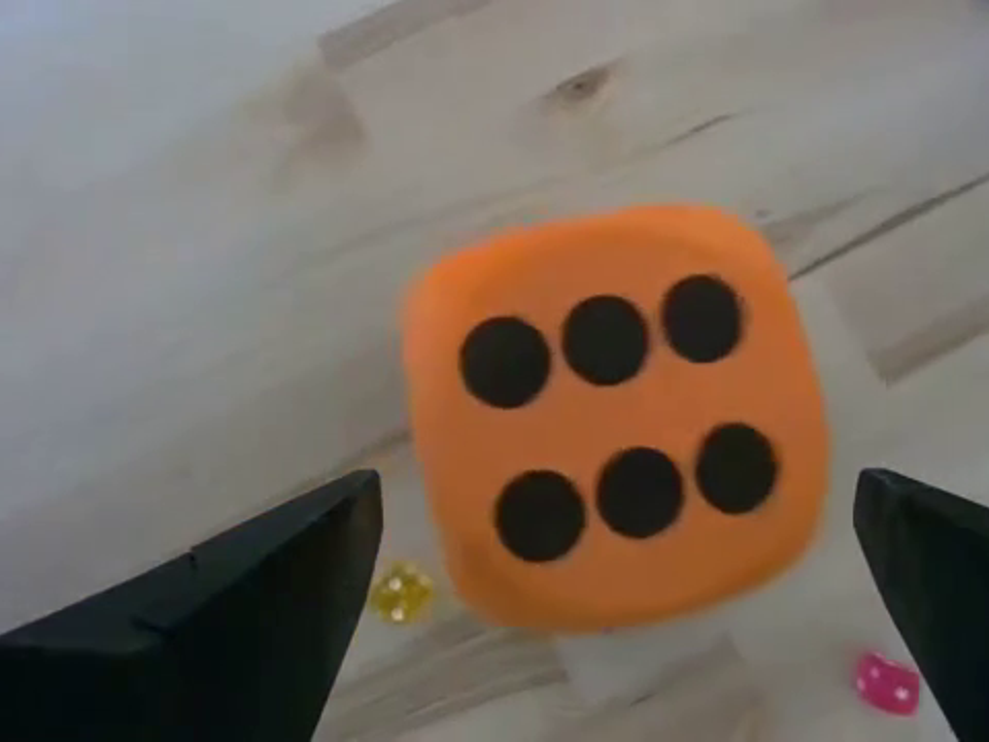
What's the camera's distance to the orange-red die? 4.9 inches.
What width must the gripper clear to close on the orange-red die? 3.0 inches.
